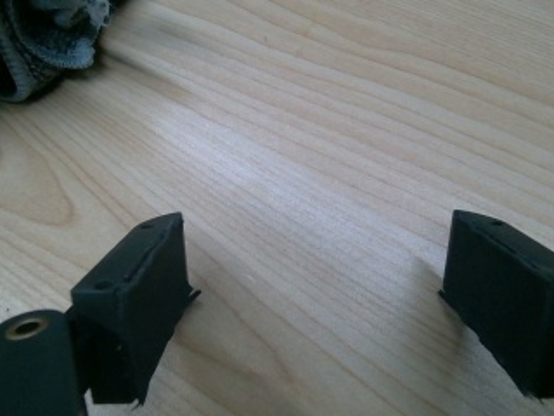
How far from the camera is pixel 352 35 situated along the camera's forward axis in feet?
0.528

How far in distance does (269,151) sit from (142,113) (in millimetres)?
50

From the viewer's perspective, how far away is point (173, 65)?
0.502ft

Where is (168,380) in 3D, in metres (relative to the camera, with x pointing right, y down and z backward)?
(-0.028, 0.045, -0.098)

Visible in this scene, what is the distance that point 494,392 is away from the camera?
95 millimetres

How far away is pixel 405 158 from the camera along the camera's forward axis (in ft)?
0.421

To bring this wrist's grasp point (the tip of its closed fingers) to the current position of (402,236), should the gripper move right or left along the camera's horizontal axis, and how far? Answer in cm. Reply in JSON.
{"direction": "right", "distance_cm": 2.8}

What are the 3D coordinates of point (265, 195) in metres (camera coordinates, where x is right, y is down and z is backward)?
(-0.004, -0.004, -0.124)

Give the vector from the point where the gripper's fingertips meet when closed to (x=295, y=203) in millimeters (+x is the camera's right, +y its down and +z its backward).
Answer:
(-5, -8, -10)

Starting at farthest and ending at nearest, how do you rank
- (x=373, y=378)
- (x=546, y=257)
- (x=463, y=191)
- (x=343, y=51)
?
(x=343, y=51)
(x=463, y=191)
(x=373, y=378)
(x=546, y=257)

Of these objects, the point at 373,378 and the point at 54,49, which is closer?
the point at 373,378

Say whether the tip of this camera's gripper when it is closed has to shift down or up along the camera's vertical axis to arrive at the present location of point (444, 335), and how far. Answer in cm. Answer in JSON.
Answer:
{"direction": "down", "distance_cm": 2.9}

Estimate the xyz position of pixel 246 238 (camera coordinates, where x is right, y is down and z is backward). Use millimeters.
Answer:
(-9, 9, -117)

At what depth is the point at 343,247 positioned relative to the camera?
0.376 ft

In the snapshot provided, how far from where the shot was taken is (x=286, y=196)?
12.3 cm

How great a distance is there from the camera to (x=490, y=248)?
0.246ft

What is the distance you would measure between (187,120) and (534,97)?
0.434ft

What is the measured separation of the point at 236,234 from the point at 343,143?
0.050 metres

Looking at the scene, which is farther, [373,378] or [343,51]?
[343,51]

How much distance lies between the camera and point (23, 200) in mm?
124

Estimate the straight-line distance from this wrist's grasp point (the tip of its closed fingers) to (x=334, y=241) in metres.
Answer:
0.008

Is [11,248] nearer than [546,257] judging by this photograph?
No

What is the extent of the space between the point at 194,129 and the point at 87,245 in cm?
5.3

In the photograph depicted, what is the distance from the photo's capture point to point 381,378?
9.7 cm

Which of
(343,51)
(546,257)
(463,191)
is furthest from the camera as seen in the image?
(343,51)

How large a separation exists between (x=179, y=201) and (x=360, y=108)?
0.074 meters

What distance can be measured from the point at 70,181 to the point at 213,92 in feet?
0.197
